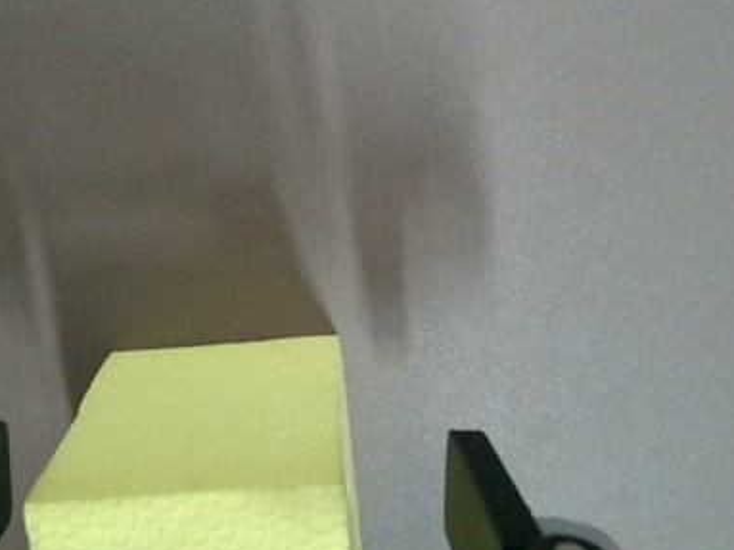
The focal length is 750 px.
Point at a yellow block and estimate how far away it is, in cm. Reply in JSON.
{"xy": [186, 512], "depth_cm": 12.3}
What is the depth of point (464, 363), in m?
0.186
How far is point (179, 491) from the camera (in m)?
0.124
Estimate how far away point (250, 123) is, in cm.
17.7
